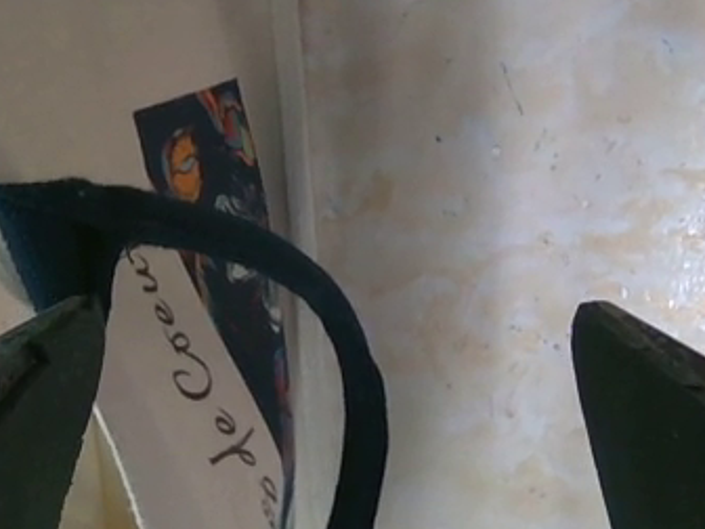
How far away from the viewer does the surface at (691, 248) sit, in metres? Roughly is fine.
0.35 metres
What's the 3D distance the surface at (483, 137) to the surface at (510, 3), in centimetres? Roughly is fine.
6 centimetres
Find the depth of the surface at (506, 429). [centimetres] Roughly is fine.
40 centimetres
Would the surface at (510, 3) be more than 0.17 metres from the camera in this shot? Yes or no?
Yes
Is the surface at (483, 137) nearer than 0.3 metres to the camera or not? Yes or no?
No
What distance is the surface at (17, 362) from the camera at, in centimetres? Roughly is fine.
11 centimetres
